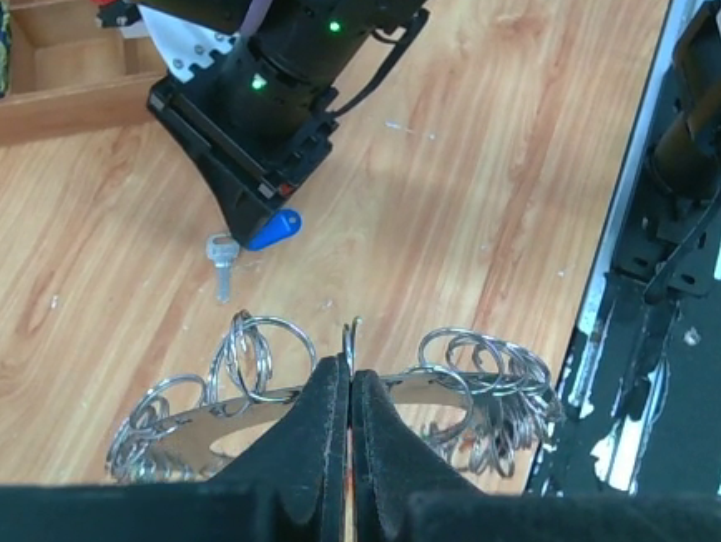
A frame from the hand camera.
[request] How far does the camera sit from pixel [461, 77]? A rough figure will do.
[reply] 54 cm
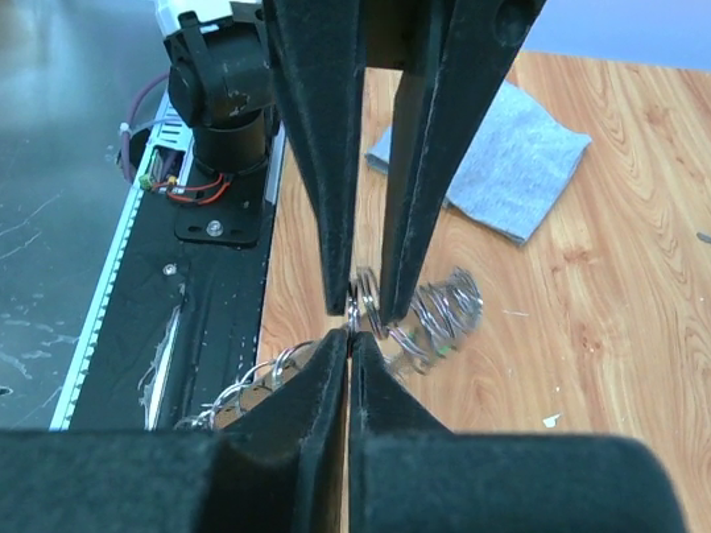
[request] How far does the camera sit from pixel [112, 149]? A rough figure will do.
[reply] 49 cm
